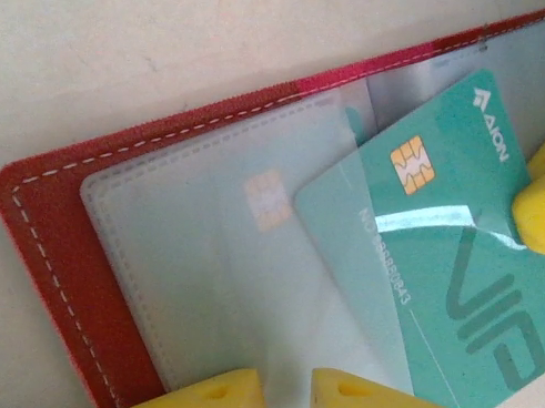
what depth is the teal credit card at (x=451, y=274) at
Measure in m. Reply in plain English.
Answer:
The teal credit card at (x=451, y=274) appears at a camera distance of 0.104 metres.
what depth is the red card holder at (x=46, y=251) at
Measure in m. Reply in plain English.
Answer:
The red card holder at (x=46, y=251) appears at a camera distance of 0.073 metres.
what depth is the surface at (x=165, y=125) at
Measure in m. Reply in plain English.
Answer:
The surface at (x=165, y=125) appears at a camera distance of 0.082 metres.
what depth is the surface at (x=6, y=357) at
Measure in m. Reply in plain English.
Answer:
The surface at (x=6, y=357) appears at a camera distance of 0.075 metres.
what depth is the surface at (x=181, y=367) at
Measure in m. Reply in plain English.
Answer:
The surface at (x=181, y=367) appears at a camera distance of 0.084 metres.
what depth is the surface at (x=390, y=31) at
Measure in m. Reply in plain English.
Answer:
The surface at (x=390, y=31) appears at a camera distance of 0.107 metres.
